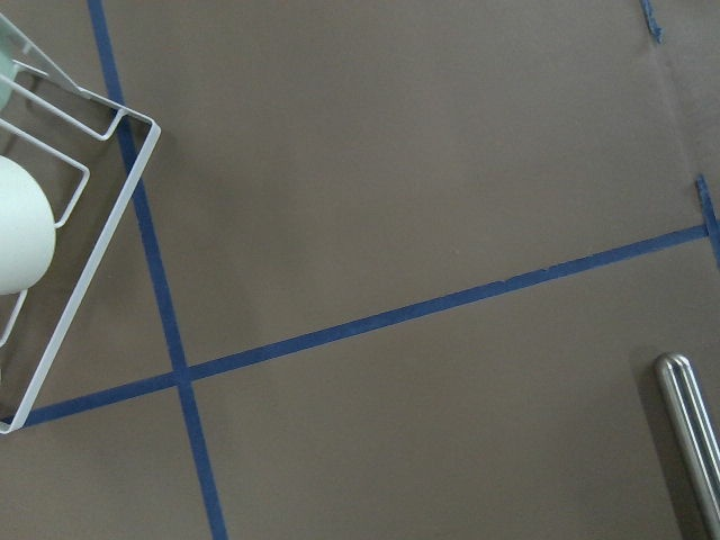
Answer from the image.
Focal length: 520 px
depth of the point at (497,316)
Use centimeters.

Approx. 37.5 cm.

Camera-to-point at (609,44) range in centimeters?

Approx. 39.7 cm.

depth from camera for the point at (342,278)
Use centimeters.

Approx. 37.0 cm.

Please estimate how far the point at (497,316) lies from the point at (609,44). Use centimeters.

Approx. 22.5 cm.

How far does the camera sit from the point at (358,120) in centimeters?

Approx. 38.0 cm.

